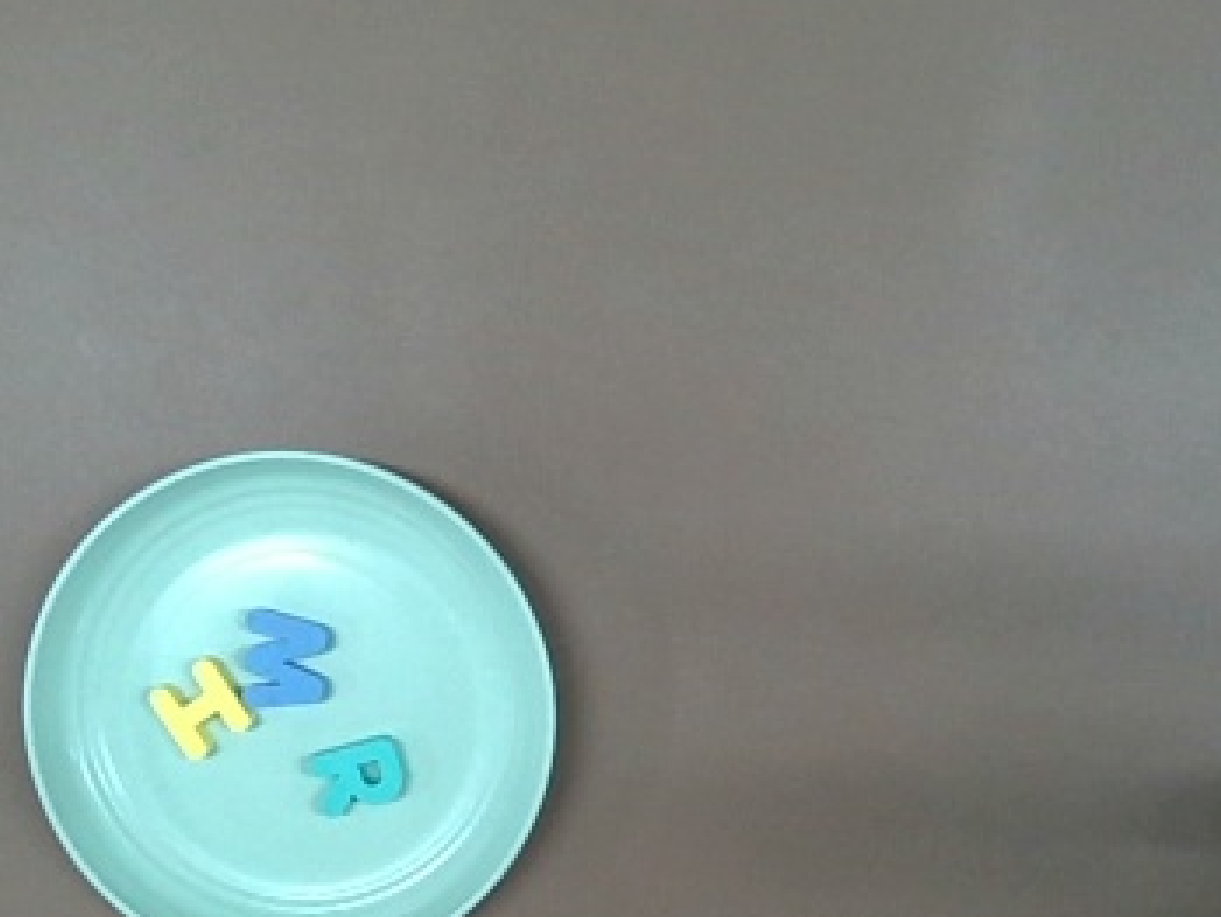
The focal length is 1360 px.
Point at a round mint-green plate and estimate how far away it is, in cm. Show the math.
Location: (337, 827)
Edges: (26, 712), (554, 712)
Span in the image = 554 − 26 = 528 px
True span ≈ 19.9 cm
Distance from the camera = focal length × true span ÷ span in the image = 1360 × 19.9 ÷ 528 = 51.3 cm
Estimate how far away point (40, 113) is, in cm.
50.1
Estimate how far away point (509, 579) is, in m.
0.501
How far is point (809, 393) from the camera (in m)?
0.520
